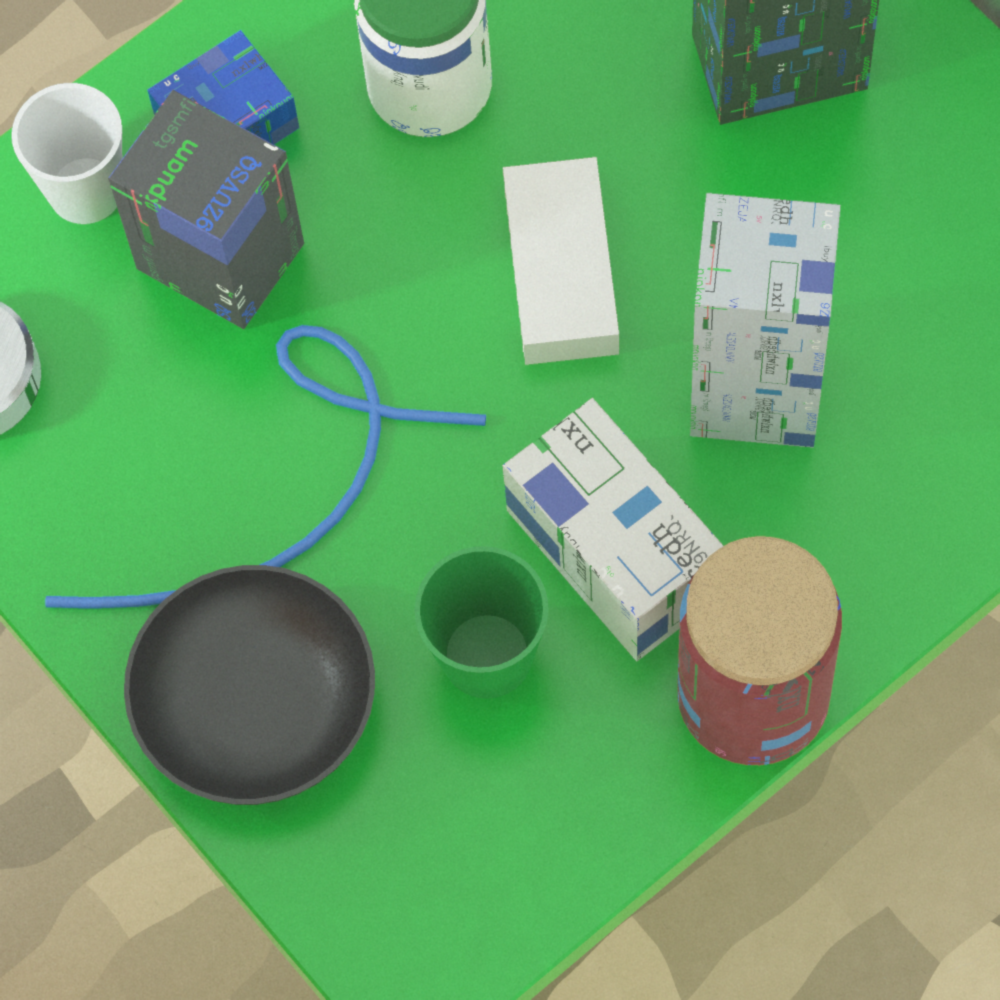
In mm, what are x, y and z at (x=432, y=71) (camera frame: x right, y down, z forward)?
(-40, -252, 2061)

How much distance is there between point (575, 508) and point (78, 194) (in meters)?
0.363

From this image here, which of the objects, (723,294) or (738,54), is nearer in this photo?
(723,294)

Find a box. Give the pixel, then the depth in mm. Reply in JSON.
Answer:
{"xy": [609, 525], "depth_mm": 1969}

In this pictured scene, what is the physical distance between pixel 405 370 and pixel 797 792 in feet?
2.371

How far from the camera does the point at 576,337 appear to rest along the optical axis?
6.755 feet

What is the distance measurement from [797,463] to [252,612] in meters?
0.331

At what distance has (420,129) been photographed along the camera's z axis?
2.129 m

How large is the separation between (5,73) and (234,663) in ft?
3.447

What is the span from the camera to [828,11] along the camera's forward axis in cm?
203.8

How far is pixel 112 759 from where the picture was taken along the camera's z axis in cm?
271.0

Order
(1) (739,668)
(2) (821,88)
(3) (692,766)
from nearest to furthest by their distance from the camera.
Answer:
(1) (739,668) < (3) (692,766) < (2) (821,88)

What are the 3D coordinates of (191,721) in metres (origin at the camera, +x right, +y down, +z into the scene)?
(-0.177, 0.127, 2.008)

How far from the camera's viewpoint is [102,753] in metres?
2.712

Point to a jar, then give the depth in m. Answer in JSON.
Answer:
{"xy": [757, 650], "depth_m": 1.854}

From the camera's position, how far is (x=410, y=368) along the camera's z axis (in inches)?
82.19

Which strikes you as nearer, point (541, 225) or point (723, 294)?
point (723, 294)

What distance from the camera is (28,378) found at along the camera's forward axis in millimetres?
2060

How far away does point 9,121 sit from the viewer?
9.565ft
